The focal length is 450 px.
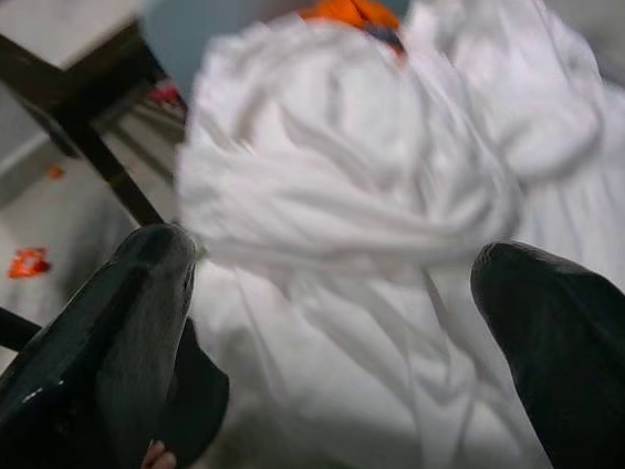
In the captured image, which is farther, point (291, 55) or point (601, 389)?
point (291, 55)

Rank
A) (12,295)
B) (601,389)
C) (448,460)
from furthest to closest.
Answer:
(12,295) > (448,460) > (601,389)

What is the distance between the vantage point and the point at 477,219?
0.715 ft

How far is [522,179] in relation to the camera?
24.5cm

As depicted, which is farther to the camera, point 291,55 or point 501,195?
point 291,55

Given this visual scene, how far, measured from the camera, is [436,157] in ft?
0.727

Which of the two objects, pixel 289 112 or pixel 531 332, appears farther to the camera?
pixel 289 112

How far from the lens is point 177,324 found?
9.3cm

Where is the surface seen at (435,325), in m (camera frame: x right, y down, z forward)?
(0.058, 0.043, 0.214)

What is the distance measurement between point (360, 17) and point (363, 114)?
6.12 inches

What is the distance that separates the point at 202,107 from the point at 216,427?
0.684m

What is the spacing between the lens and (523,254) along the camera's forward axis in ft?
0.293

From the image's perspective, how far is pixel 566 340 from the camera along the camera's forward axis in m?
0.071

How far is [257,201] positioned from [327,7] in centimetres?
20.6

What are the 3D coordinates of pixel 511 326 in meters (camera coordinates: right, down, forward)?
(0.039, 0.018, 0.089)

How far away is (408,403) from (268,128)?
0.536ft

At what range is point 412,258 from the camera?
215 millimetres

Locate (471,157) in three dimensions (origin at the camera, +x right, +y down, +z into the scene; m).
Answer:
(0.079, -0.038, 0.223)

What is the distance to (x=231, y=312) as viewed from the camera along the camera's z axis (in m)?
0.247

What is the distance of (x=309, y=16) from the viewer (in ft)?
1.158

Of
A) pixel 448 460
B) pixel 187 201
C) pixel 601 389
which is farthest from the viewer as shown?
pixel 187 201

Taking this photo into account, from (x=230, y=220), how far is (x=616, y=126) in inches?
9.34
